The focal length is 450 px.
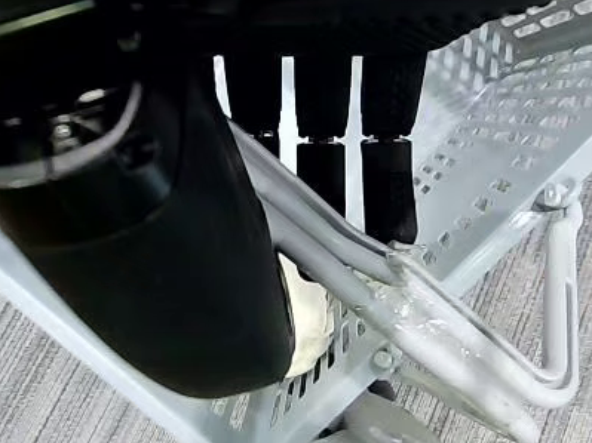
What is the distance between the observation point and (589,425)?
1.889 feet

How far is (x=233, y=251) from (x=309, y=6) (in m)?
0.038

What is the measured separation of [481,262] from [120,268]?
0.197 metres

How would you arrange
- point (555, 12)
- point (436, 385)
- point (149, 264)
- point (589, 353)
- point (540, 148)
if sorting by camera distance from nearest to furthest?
point (149, 264) → point (436, 385) → point (540, 148) → point (555, 12) → point (589, 353)

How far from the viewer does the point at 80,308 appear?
6.8 centimetres

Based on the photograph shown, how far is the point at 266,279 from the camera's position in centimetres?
8.3

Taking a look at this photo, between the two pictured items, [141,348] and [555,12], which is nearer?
[141,348]

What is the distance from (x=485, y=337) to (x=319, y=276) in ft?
0.192

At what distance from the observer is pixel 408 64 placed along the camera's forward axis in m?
0.124

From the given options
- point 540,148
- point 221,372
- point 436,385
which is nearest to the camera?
point 221,372

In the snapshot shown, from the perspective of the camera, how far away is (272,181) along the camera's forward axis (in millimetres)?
104

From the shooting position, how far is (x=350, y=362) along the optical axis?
239mm

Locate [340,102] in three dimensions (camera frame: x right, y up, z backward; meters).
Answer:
(0.015, 0.040, -0.147)

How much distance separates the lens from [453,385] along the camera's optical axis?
134 millimetres

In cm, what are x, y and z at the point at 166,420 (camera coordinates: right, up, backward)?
(-8.4, -12.9, -30.0)

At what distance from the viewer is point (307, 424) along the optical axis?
24.4 cm

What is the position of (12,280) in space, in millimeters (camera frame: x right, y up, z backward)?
(-177, -36, -282)

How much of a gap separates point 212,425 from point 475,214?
0.710 feet

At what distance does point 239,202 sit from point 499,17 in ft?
0.152

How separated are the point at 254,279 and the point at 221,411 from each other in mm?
272

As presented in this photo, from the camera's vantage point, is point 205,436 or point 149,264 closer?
point 149,264

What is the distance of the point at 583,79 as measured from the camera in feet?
0.838

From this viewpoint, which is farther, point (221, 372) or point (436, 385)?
point (436, 385)
